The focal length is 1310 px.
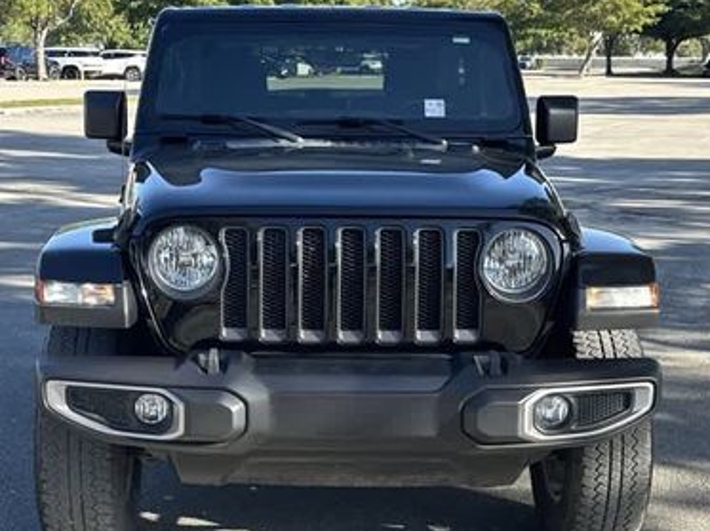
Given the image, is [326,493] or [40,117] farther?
[40,117]

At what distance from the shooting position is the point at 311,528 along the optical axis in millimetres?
4545

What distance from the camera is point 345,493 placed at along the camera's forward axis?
193 inches

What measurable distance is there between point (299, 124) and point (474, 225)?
1.32 metres

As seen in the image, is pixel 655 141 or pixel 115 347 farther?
pixel 655 141

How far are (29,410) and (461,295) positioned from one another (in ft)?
9.19

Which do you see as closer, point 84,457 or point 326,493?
point 84,457

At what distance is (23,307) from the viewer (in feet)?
26.8

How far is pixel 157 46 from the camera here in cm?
515

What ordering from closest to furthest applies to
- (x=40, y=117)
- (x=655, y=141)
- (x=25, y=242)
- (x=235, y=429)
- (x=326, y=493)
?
(x=235, y=429), (x=326, y=493), (x=25, y=242), (x=655, y=141), (x=40, y=117)

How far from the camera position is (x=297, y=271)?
3.76 m

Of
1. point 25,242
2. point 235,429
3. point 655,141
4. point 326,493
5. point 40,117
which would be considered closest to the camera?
point 235,429

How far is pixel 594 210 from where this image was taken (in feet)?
43.5

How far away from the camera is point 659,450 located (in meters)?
5.43

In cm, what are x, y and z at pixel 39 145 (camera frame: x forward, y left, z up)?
(2064, 500, 190)

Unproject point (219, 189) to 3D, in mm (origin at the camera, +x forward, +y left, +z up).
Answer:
(3948, 409, 230)

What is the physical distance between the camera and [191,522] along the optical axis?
4.57 meters

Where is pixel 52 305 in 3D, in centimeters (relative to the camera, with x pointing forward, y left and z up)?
(380, 88, -12)

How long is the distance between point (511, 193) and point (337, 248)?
0.62 metres

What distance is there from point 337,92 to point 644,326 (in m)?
1.76

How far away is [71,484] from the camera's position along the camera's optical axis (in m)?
3.93

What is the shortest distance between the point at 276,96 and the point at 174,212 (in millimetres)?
1388

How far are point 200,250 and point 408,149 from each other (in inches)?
45.9
